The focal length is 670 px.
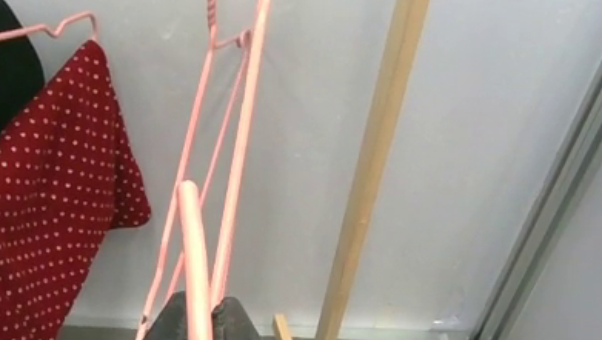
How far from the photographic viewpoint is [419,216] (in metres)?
0.788

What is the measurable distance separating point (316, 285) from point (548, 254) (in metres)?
0.270

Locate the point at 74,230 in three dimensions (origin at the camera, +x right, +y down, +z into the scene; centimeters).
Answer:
(-20.0, 5.2, 56.6)

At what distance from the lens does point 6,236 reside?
469 mm

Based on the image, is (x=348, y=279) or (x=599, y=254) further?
(x=599, y=254)

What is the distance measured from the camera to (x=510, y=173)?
76.6 cm

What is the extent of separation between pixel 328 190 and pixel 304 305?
186 mm

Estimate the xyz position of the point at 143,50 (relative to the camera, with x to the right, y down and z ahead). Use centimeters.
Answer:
(-15.0, -11.4, 63.2)

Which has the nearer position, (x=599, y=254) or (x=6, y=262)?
(x=6, y=262)

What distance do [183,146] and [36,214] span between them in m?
0.209

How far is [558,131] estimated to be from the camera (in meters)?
0.741

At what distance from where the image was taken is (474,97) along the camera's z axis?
0.704 metres

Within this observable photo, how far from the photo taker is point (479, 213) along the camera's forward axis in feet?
2.610

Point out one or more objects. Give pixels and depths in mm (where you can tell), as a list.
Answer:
- wooden post (387, 113): 507 mm
- bare pink hanger (193, 234)

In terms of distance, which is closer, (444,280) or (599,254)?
(599,254)

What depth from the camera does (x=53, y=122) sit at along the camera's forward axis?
1.724ft

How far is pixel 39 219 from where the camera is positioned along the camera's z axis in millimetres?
524

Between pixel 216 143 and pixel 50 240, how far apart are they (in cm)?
22.1
